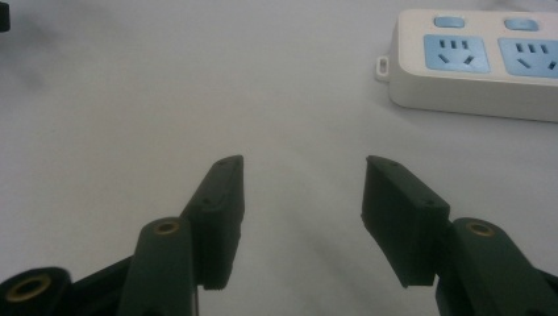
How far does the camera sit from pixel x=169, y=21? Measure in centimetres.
Depth: 26.5 cm.

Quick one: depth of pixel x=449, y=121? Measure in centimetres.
Roughly 17.9 cm.

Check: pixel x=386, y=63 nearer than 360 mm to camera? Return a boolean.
true

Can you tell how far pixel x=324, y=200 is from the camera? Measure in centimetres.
Looks like 15.7 cm.

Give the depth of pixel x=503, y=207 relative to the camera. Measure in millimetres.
Somewhere near 147 mm.

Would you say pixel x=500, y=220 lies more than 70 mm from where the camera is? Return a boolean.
true

